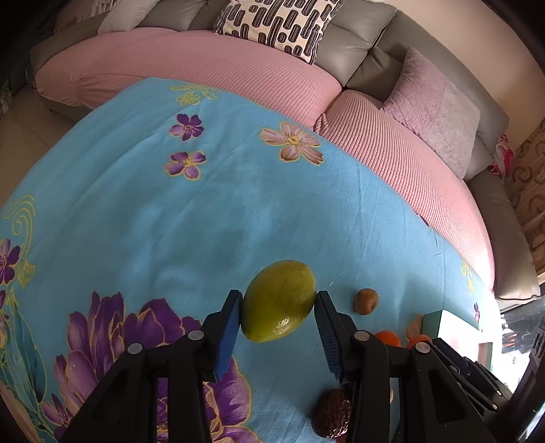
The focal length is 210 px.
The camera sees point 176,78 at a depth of 33 centimetres.
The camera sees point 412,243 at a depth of 26 centimetres.
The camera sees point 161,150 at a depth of 19 centimetres.
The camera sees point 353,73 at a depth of 65 centimetres.
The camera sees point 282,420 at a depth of 11 centimetres.
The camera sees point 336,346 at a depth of 7 centimetres.
